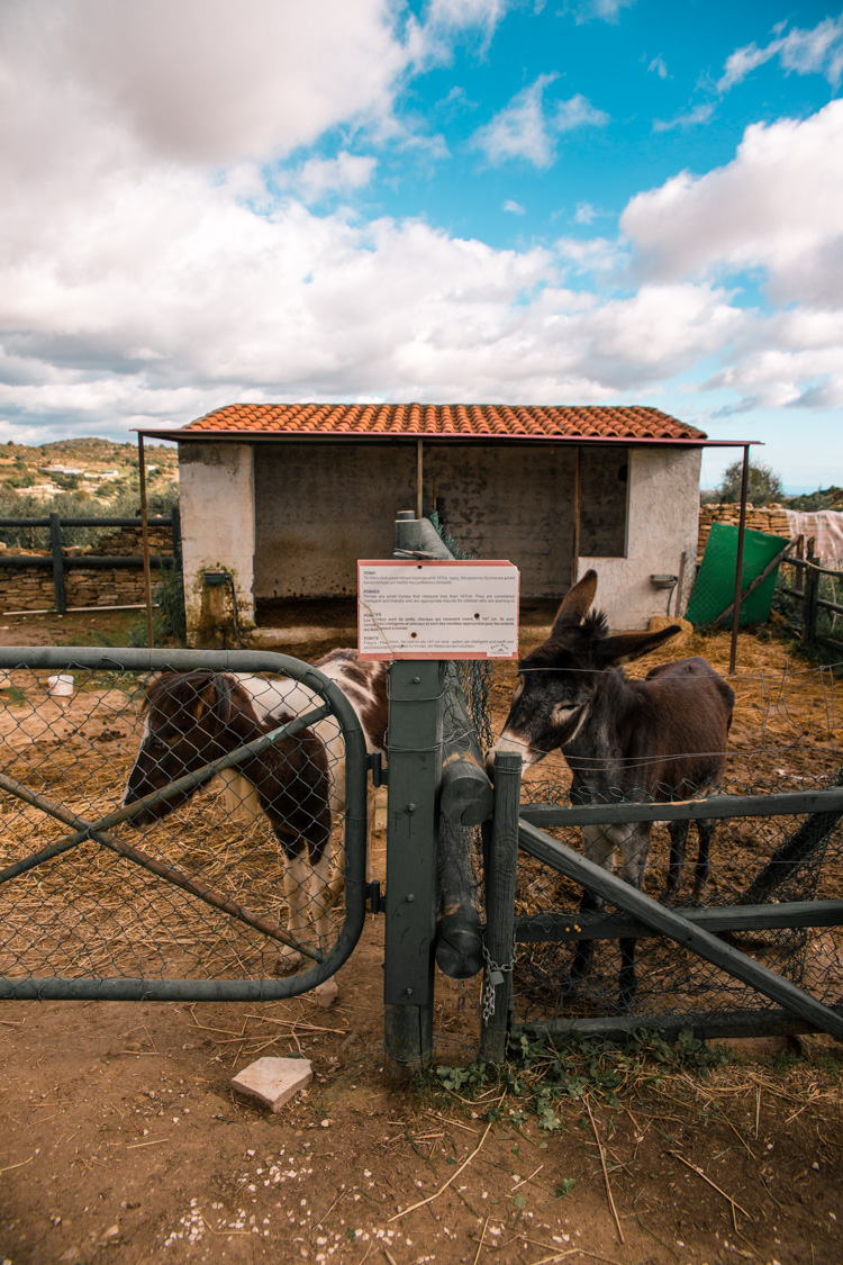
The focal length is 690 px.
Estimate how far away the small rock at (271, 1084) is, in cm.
229.1
